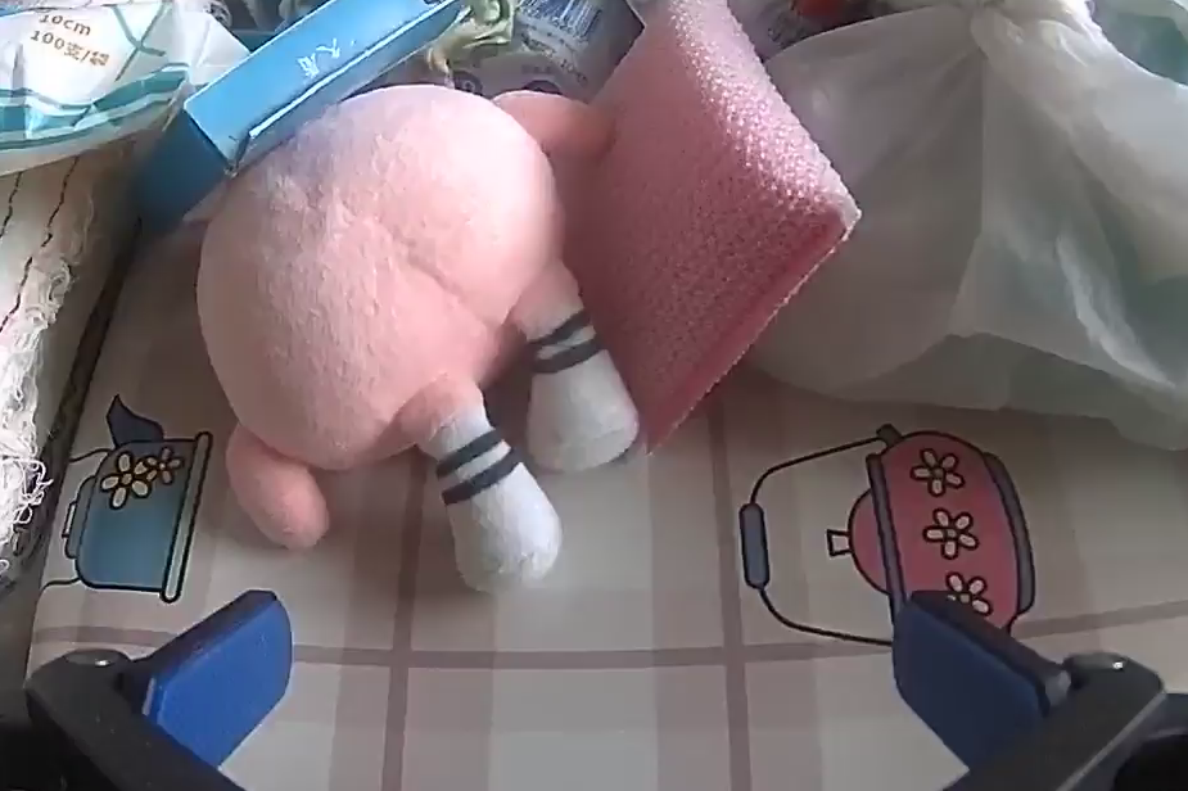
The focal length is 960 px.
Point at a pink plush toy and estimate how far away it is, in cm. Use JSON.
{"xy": [379, 263], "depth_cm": 20.8}
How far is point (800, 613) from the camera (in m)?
0.222
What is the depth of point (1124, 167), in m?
0.190
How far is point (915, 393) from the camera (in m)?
0.238
